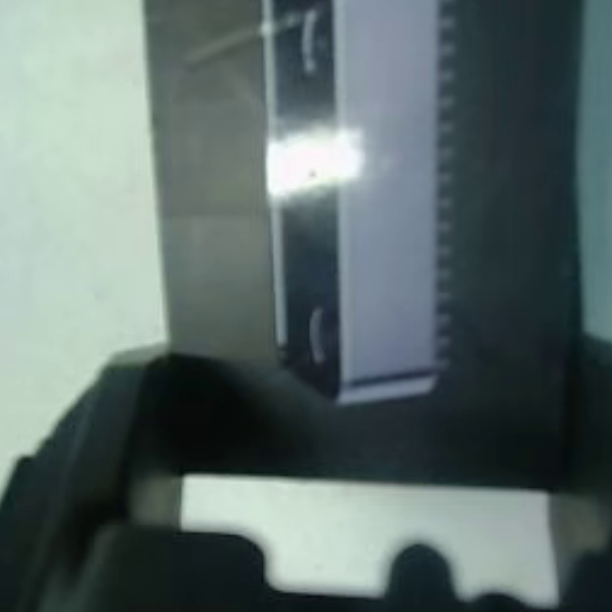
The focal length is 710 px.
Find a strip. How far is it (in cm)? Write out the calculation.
Position in the image: (368, 95)
Edges: (337, 114), (439, 114)
Size in the image = 439 - 337 = 102 px
Physical size ≈ 1.4 cm
Distance = focal length · physical size / size in the image = 710 · 1.4 / 102 = 9.7 cm
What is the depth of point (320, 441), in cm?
10.5
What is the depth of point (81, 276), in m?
0.15
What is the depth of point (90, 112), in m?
0.14
